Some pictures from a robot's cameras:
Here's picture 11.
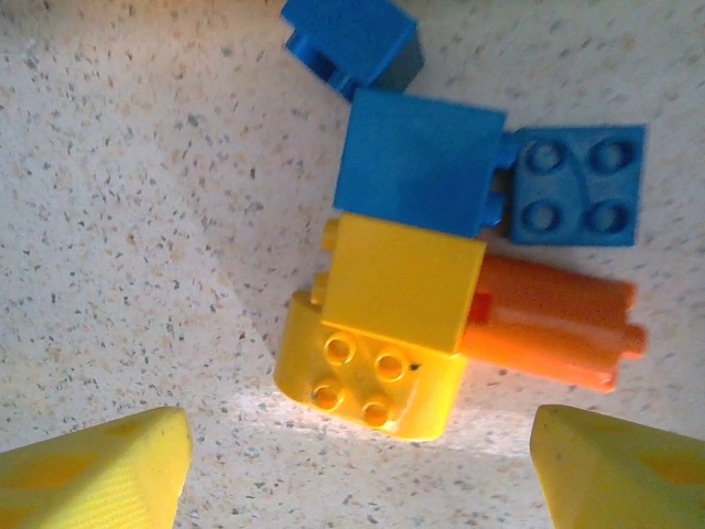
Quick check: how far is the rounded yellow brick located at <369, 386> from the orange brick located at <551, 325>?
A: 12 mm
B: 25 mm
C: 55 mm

C: 55 mm

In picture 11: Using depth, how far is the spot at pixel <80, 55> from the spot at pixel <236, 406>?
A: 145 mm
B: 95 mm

A: 145 mm

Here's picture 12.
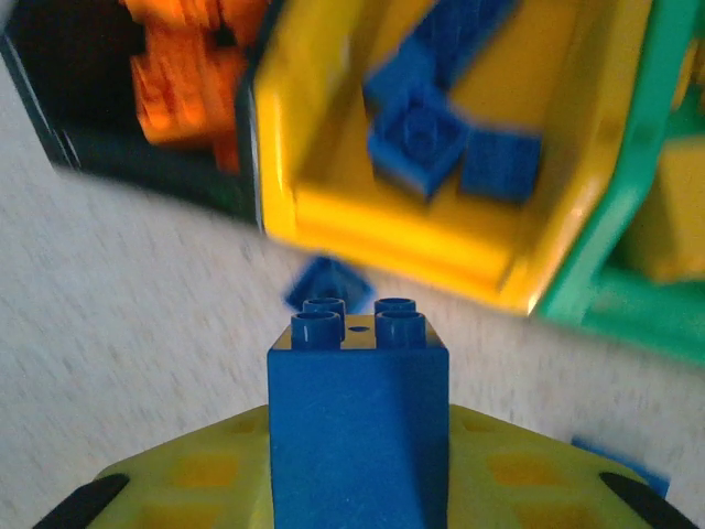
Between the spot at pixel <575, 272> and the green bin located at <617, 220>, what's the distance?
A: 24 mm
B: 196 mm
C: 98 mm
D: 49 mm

A: 24 mm

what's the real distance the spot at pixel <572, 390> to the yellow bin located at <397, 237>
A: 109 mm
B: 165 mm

A: 109 mm

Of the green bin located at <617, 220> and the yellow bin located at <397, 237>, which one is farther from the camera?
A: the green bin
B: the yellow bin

B: the yellow bin

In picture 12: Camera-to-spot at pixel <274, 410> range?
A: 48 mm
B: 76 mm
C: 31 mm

B: 76 mm

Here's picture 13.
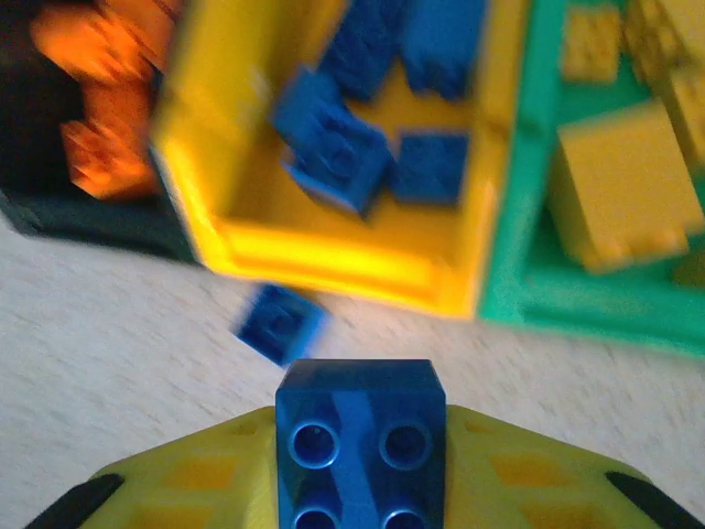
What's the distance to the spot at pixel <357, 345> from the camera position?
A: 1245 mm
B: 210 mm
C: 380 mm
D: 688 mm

B: 210 mm

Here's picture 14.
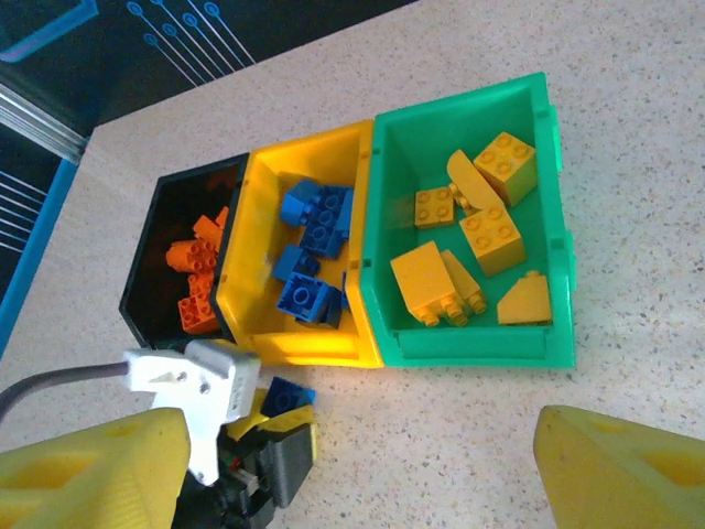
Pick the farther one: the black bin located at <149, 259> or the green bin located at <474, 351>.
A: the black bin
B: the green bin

A: the black bin

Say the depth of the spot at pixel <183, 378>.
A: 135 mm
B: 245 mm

B: 245 mm

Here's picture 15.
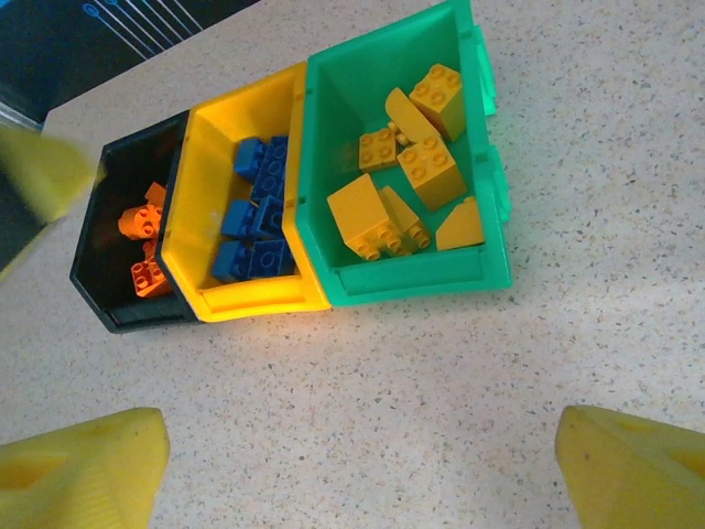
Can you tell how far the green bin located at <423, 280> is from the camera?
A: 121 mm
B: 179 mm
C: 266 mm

C: 266 mm

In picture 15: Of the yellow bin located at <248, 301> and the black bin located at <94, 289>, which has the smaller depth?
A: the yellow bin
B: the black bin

A: the yellow bin

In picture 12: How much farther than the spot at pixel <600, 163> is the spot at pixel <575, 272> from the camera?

22 mm.

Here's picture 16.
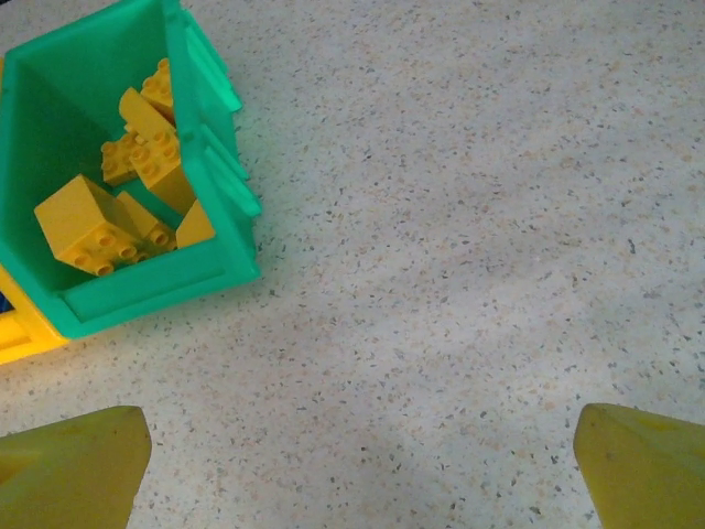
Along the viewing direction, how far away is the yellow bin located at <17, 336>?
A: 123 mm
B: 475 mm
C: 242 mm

C: 242 mm

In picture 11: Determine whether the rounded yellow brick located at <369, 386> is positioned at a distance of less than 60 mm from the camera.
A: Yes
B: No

B: No

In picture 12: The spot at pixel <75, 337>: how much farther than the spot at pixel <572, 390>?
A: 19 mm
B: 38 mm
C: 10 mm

B: 38 mm

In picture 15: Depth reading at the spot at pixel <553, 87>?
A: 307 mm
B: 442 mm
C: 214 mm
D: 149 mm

A: 307 mm

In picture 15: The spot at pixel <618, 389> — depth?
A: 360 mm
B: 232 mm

B: 232 mm

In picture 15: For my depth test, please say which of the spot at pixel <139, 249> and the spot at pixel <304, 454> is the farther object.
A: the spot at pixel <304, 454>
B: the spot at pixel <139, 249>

B: the spot at pixel <139, 249>

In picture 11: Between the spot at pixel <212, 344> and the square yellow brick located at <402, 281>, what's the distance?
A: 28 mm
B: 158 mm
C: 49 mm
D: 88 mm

D: 88 mm

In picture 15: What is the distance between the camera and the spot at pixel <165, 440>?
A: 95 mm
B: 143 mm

A: 95 mm

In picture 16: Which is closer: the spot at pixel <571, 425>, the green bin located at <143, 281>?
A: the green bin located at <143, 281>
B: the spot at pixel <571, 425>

B: the spot at pixel <571, 425>

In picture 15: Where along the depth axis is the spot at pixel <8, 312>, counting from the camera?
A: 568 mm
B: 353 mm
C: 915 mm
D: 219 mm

A: 568 mm

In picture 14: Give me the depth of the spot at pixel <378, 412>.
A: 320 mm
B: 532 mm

A: 320 mm

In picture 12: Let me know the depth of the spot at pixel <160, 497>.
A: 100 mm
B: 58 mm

B: 58 mm

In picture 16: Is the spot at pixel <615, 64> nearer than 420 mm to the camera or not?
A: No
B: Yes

B: Yes

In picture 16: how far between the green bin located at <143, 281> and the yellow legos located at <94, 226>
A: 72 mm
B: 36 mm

B: 36 mm

